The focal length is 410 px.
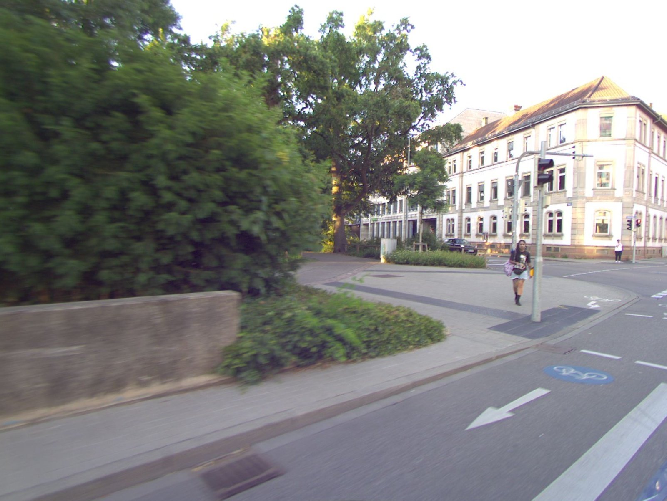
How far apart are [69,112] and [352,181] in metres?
34.7

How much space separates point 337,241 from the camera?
35.4m

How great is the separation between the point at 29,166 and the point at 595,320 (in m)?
9.22

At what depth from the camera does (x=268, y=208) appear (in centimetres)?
543

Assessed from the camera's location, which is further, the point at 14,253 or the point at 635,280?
the point at 635,280

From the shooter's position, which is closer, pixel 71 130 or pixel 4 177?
pixel 71 130

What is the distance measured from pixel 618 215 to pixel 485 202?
15.3 meters

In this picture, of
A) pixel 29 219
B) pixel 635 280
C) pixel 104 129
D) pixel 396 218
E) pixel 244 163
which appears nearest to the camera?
pixel 29 219

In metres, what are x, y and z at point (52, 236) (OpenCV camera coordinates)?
(-2.54, -0.13, 3.90)

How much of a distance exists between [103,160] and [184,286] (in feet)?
4.97

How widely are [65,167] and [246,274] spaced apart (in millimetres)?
2384

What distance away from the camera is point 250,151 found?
4.96 metres

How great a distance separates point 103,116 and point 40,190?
0.89 m

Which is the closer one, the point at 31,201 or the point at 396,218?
the point at 31,201

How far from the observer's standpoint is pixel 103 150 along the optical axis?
170 inches

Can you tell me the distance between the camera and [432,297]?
1003 centimetres

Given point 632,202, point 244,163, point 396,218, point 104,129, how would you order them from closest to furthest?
point 104,129
point 244,163
point 632,202
point 396,218

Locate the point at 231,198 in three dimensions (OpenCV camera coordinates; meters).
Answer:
(-1.20, -0.59, 4.94)

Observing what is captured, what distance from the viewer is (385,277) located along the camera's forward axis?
45.0 ft

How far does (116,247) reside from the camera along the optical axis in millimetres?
4395

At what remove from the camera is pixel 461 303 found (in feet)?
30.9

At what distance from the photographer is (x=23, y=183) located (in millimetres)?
3894

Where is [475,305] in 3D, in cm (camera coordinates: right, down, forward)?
(315, 119, 907)
